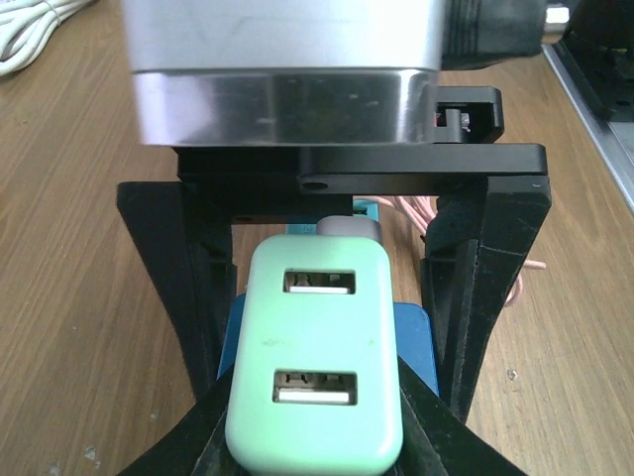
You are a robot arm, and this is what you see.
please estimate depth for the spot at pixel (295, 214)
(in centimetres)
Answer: ~13.8 centimetres
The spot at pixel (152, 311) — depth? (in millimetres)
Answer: ~210 millimetres
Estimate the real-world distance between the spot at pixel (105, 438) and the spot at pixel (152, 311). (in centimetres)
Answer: ~6.3 centimetres
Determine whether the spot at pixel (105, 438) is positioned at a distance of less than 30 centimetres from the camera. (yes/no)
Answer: yes
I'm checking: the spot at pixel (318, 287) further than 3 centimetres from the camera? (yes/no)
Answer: yes
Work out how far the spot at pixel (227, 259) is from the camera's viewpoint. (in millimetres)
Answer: ~131 millimetres
